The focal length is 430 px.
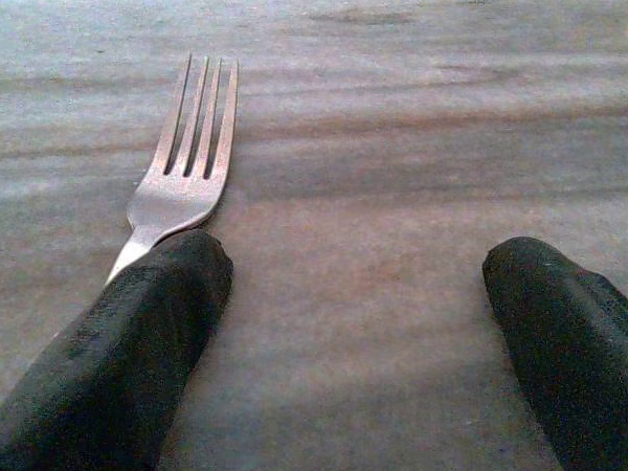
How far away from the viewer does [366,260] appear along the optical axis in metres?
0.102

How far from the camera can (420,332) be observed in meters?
0.091

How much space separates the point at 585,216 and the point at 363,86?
0.260 feet

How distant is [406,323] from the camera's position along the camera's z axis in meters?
0.092

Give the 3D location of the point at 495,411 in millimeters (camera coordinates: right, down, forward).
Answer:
(35, 34, 81)

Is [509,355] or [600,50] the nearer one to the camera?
[509,355]

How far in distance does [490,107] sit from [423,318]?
0.084 m

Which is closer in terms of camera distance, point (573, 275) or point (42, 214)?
point (573, 275)

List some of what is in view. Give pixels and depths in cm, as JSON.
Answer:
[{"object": "fork", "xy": [186, 175], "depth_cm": 11.6}]

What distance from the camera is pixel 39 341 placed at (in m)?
0.087

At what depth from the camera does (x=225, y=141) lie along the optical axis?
12.4cm

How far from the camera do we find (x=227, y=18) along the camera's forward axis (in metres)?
0.169

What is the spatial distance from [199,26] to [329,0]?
0.057 m

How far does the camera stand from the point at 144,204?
11.0 centimetres

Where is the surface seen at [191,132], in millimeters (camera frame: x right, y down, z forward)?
(-37, -31, 126)

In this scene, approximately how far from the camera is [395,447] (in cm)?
7.7

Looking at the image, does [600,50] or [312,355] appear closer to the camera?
[312,355]
